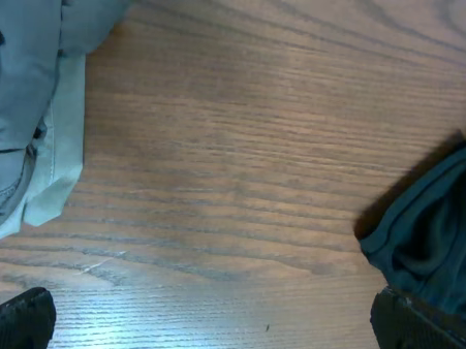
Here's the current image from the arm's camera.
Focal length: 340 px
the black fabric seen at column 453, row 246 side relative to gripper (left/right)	right
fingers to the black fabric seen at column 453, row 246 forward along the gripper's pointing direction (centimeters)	18
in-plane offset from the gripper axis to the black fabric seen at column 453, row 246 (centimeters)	right 22, down 11
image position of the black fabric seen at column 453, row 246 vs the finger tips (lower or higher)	higher
